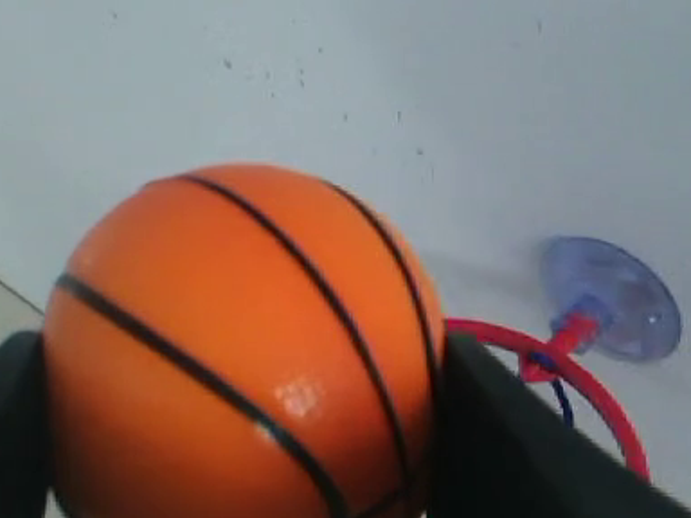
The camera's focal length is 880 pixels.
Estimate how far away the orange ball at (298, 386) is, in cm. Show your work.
Actual span ≈ 4.6 cm
Endpoints: (51, 406), (435, 375)
Apparent span = √((435 − 51)² + (406 − 375)²) = 385 px
Distance = focal length × actual span ÷ apparent span = 880 × 4.6 ÷ 385 = 10.5 cm
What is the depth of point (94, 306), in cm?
10.4
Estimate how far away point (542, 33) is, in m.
0.232
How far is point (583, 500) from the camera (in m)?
0.078
